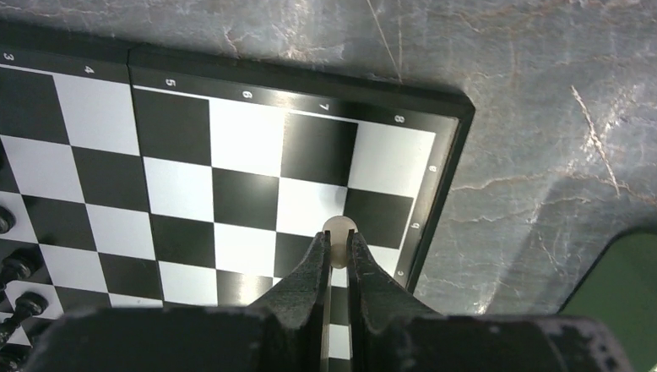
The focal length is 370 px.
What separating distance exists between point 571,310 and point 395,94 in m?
0.17

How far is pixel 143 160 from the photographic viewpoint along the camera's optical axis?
17.2 centimetres

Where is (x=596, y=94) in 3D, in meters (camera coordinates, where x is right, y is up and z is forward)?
(0.118, 0.041, 0.155)

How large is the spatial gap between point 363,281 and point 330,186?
0.09 metres

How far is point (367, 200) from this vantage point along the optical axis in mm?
173

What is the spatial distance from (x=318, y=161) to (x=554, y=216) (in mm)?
129

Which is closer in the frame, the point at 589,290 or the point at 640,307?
the point at 640,307

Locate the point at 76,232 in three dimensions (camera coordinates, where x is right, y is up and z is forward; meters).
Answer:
(-0.133, -0.024, 0.197)

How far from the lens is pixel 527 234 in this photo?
0.20 metres

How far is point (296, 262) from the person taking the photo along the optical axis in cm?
19.6

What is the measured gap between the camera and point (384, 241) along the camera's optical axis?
0.18m

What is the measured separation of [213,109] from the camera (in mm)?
157

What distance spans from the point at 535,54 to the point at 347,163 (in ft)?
0.30

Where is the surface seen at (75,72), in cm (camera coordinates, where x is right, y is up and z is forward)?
(-10.4, 4.7, 15.4)

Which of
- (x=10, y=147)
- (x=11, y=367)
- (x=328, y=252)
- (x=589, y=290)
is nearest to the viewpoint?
(x=328, y=252)

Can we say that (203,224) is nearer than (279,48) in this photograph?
No

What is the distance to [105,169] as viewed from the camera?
0.577 feet

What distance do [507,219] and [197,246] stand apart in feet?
0.55

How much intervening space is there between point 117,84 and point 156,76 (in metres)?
0.02

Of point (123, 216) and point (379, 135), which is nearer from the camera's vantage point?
point (379, 135)

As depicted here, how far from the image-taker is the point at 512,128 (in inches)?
6.54

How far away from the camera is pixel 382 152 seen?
160 mm

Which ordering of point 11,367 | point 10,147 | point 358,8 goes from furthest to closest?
point 11,367, point 10,147, point 358,8
